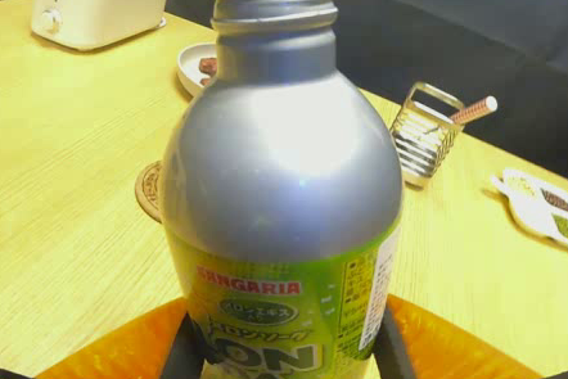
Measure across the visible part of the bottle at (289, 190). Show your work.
Physical size: about 5.4 cm
Edge pixels: (162, 179), (401, 201)
Apparent size = sqrt((401 - 162)^2 + (201 - 179)^2) = 240 px
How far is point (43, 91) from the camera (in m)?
0.399
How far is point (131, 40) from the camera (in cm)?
57.7
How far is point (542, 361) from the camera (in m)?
0.241
